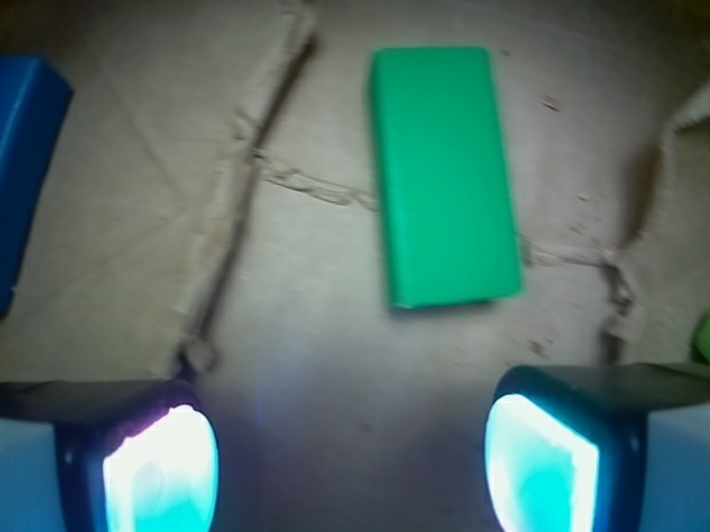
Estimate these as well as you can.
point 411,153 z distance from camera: 8.4 cm.
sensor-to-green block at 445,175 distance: 8.4 cm.
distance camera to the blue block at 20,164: 8.1 cm.
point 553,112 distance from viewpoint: 10.5 cm.
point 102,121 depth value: 9.0 cm.
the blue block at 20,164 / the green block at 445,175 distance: 10.0 cm.
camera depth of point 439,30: 10.4 cm.
